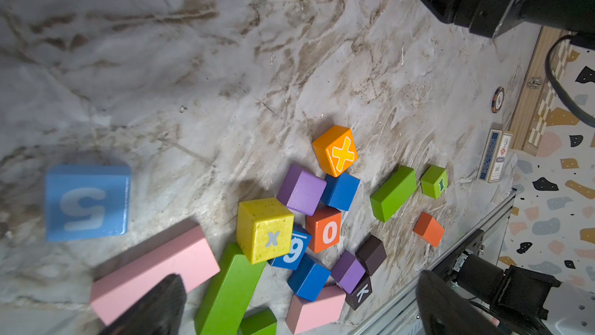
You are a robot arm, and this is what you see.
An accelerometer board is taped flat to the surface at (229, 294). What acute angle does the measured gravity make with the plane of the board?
87°

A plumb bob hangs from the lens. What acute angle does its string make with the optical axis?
38°

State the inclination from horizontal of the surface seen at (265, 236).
1°

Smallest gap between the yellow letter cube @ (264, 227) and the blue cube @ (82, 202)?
6.2 centimeters

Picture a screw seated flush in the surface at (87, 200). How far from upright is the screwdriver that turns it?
1°

